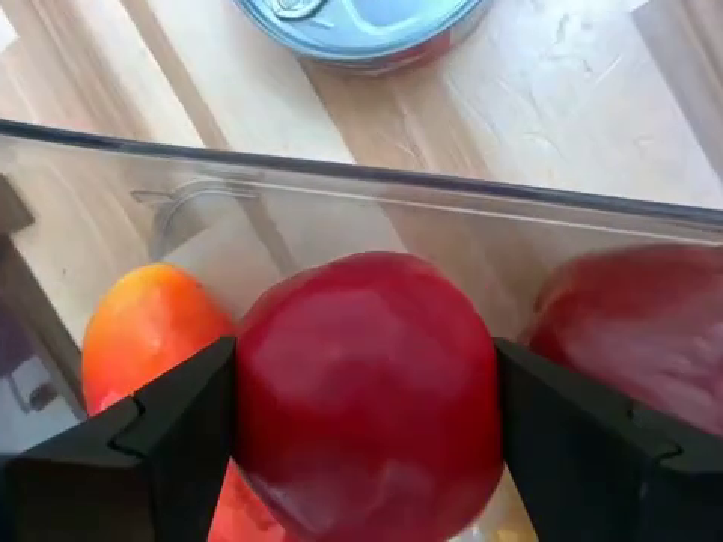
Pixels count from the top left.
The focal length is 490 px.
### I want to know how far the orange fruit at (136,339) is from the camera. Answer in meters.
0.138 m

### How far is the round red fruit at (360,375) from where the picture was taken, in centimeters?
8.8 cm

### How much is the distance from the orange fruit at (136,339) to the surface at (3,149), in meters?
0.115 m

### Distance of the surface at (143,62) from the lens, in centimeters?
17.0 cm

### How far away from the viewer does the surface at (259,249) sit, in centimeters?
17.8 cm

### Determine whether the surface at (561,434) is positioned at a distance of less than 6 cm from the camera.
no

